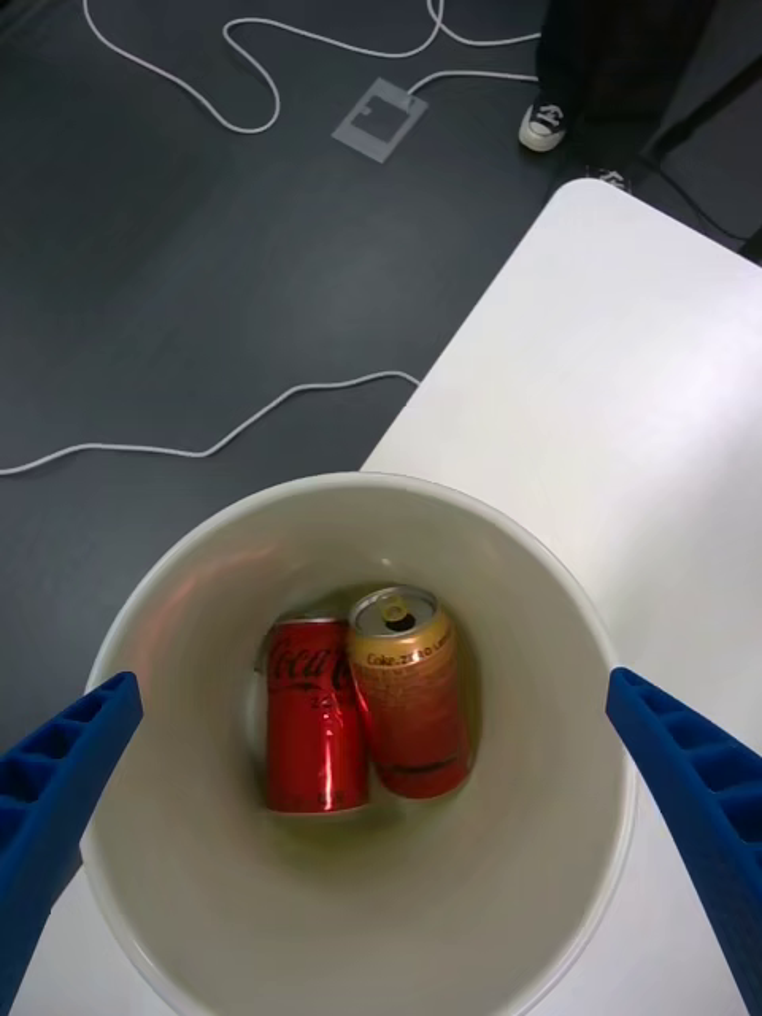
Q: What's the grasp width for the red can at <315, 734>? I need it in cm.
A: about 5.8 centimeters
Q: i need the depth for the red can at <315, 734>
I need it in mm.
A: about 382 millimeters
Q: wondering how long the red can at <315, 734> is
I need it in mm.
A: about 118 millimeters
